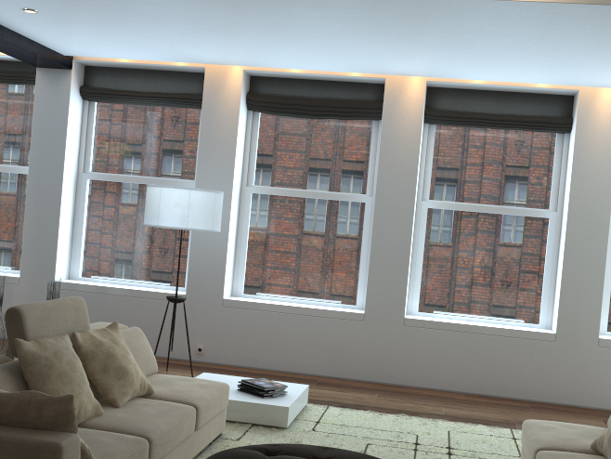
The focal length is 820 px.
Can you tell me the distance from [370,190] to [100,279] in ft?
10.1

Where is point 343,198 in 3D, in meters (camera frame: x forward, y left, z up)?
(8.51, -0.39, 0.32)

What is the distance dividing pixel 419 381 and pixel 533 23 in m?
3.78

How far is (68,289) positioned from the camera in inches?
340

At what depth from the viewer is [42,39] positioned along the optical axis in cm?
773

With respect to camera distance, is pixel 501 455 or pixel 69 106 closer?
pixel 501 455

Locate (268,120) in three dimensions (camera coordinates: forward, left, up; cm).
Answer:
(869, 39, 115)

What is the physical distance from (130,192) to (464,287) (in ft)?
12.1

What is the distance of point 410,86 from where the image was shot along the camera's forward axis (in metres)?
8.08

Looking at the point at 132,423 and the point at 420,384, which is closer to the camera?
the point at 132,423

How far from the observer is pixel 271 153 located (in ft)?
28.5

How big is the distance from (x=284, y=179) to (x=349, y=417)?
3041mm

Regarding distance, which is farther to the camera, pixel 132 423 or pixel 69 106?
pixel 69 106

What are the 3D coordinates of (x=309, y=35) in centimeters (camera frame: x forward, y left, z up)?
(659, -3, 154)

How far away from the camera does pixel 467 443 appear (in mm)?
5923

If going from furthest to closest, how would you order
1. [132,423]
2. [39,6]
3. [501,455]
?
[39,6], [501,455], [132,423]

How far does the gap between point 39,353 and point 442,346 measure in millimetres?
4790

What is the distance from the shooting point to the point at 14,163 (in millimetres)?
9157

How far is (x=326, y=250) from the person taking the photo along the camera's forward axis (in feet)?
28.0

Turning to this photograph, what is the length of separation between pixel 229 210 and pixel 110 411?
411 centimetres

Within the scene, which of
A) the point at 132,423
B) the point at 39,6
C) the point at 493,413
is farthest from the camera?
the point at 493,413

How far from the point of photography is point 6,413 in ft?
10.5

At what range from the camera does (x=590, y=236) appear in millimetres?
7787
